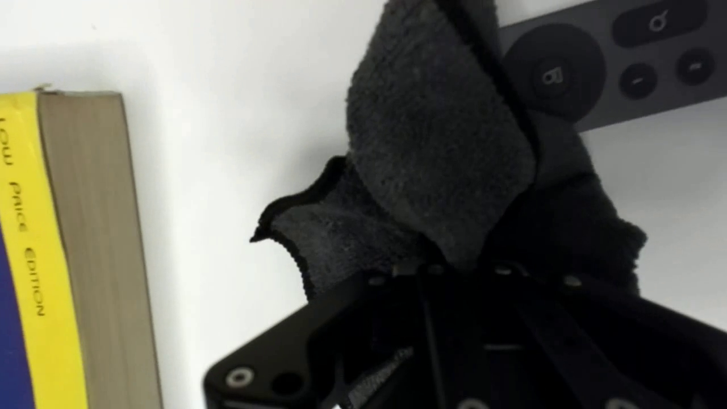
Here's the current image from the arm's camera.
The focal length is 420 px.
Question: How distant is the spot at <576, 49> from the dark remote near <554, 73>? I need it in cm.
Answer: ~1.1 centimeters

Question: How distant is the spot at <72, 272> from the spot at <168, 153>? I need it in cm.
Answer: ~6.2 centimeters

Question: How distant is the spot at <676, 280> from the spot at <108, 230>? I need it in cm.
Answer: ~23.7 centimeters

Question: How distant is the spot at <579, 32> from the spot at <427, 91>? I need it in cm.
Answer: ~6.5 centimeters

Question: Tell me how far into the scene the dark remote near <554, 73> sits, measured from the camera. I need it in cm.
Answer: ~15.4 centimeters

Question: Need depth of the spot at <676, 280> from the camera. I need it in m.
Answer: ~0.172 meters

